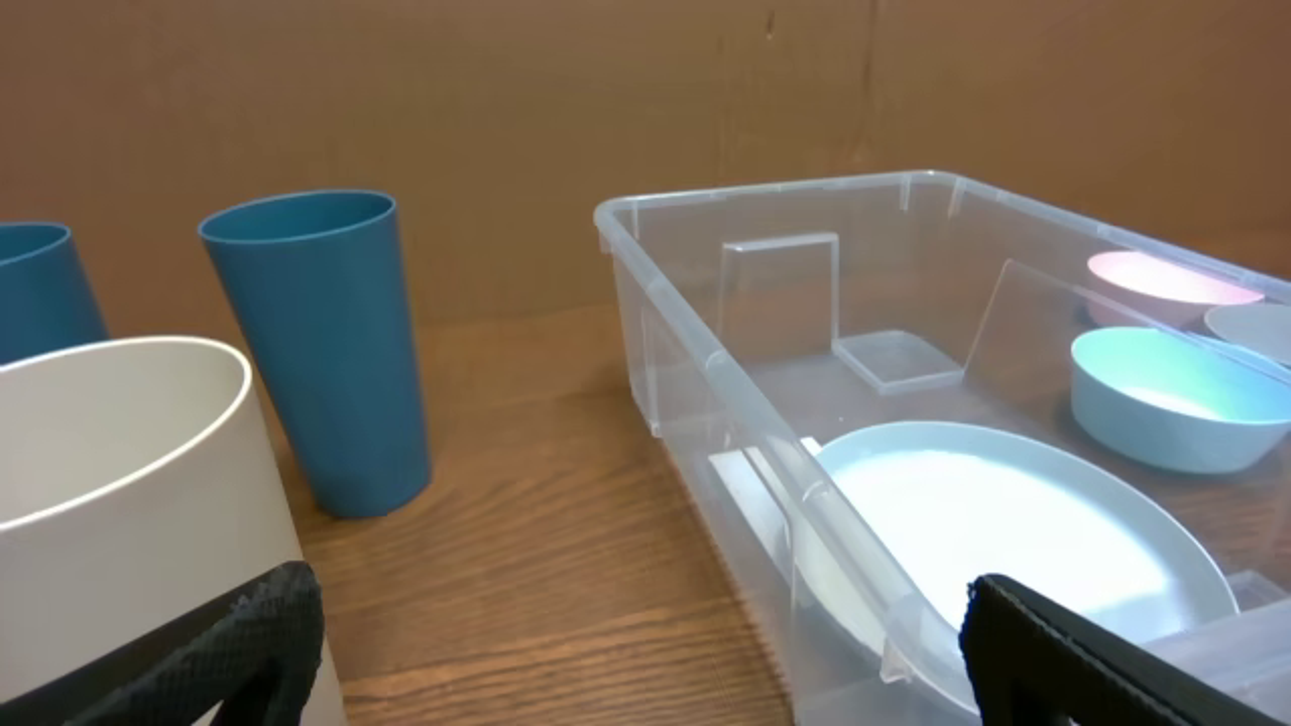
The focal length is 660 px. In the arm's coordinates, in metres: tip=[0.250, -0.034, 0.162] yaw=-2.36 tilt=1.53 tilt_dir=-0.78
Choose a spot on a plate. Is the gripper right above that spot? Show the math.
Plate: pixel (1009, 527)
Where the gripper would land: below the picture
Offset right in the picture ≈ 0.177 m
Offset up in the picture ≈ 0.181 m
Picture right, in the arm's axes = (cos(yaw), sin(yaw)) = (cos(-2.36), sin(-2.36)) = (-0.710, -0.704)
Picture up, in the arm's axes = (-sin(yaw), cos(yaw)) = (0.704, -0.710)
Move = offset right × picture right + offset up × picture up = 0.177 × (-0.710, -0.704) + 0.181 × (0.704, -0.710) = (0.002, -0.253) m
Goal = tip + move = (0.250, -0.034) + (0.002, -0.253) = (0.252, -0.287) m
Distance to move = √(0.002² + (-0.253)²) = 0.253 m
Lined up (within 0.02 m)? 0.253 ≥ 0.02, so no
